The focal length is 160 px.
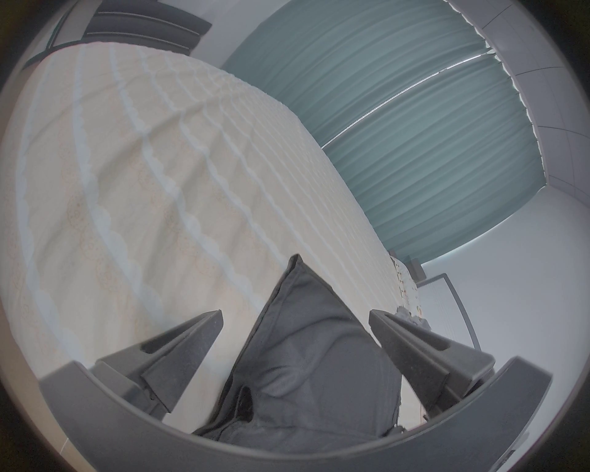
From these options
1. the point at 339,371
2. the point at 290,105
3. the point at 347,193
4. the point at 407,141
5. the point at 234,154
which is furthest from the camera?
the point at 290,105

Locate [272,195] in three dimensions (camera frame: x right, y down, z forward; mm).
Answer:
(-40, -75, 291)

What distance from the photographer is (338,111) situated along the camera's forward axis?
120.4 centimetres

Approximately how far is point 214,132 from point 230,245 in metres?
0.208

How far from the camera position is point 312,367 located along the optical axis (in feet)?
0.534

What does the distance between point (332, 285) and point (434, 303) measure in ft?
4.853

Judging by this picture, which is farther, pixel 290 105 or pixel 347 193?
pixel 290 105

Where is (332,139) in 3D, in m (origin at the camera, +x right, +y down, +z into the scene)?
(0.364, -0.916, 1.343)

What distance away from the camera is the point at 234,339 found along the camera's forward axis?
12.8cm

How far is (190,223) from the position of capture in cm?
14.6

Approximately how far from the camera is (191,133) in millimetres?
189

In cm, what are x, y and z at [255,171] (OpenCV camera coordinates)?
(-7.1, -12.0, 28.0)

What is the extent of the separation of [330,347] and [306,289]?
0.322ft

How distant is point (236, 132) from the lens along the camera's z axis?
0.290 metres

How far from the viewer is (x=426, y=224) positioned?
1.388 m

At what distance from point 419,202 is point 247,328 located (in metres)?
1.812

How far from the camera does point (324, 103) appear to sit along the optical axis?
120.4 cm

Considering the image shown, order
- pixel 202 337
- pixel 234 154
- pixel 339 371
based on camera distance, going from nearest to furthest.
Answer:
pixel 202 337 < pixel 339 371 < pixel 234 154

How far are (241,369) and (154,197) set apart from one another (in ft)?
0.590

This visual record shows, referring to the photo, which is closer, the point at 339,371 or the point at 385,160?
the point at 339,371

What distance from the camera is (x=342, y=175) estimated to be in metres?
1.472

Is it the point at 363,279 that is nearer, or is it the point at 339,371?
the point at 339,371

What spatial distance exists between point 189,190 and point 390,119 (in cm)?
167.9
